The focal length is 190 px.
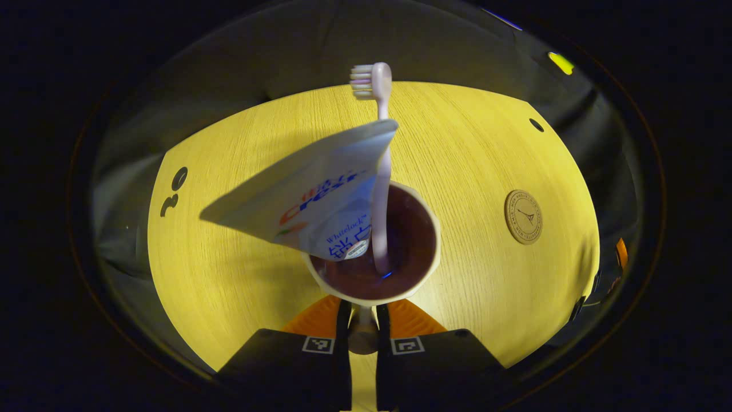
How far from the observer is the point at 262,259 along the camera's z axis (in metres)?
0.178

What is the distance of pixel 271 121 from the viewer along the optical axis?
241 millimetres

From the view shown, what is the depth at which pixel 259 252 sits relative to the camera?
18.0cm

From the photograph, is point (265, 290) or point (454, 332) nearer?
point (454, 332)

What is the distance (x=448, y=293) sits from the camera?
17.4cm

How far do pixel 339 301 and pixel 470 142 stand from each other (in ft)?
0.966

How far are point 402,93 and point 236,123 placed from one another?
0.316 metres

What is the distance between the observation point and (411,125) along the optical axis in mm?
241

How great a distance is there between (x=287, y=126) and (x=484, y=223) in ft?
1.047

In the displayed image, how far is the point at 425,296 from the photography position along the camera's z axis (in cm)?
17.3

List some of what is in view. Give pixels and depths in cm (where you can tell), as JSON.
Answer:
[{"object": "round brown coaster", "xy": [523, 217]}, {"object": "pink toothbrush", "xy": [380, 171]}, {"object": "cream cup", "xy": [400, 286], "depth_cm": 9.8}, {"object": "white toothpaste tube", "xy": [309, 194]}, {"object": "light wooden desktop", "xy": [469, 149], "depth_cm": 23.2}]

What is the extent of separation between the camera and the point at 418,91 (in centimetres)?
27.2

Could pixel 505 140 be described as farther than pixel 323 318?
Yes

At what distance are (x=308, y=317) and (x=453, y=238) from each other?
0.174 metres

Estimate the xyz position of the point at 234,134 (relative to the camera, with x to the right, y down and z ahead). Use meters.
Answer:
(-0.226, -0.150, 0.233)

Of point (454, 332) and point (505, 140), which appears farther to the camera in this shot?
point (505, 140)

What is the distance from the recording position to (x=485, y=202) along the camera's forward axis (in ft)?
0.679

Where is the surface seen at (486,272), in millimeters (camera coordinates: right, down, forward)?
(152, 87, 179)
